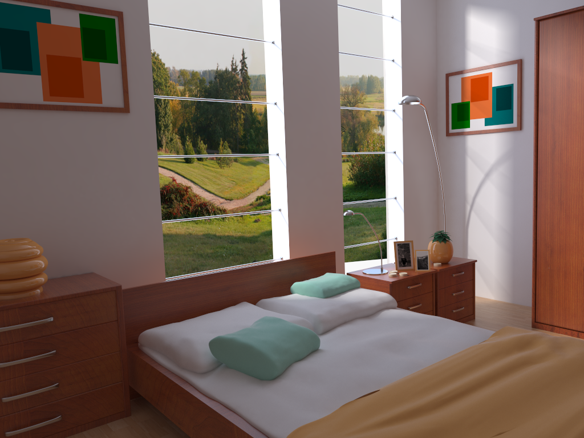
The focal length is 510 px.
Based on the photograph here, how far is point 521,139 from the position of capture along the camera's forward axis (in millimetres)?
3775

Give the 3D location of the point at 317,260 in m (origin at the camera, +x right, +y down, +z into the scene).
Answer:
(0.17, 0.26, 3.23)

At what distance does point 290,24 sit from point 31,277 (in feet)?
7.22

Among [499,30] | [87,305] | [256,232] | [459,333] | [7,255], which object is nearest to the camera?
[7,255]

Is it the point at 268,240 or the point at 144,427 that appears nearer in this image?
the point at 144,427

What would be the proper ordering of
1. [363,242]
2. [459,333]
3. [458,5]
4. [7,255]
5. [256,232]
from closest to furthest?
[7,255] → [459,333] → [458,5] → [256,232] → [363,242]

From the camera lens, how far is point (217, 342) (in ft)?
6.72

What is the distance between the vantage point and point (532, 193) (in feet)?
12.3

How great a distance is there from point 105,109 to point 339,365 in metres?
1.72

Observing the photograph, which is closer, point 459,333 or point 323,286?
point 459,333

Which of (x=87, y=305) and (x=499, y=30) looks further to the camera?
(x=499, y=30)

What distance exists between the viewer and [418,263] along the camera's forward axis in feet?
10.6

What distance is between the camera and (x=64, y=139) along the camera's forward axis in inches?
98.0

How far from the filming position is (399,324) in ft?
8.49

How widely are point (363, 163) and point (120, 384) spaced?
4.27 metres

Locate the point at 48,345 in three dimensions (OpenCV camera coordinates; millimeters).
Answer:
(-1019, 532, 2118)

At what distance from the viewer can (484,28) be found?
3923mm

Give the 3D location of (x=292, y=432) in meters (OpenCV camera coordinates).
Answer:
(0.00, 0.64, 1.52)

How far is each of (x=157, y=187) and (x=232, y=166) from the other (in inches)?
104

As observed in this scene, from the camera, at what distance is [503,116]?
3.86 m

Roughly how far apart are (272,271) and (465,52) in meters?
2.48

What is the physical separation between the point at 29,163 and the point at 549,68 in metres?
3.01

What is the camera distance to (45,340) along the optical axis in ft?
6.92
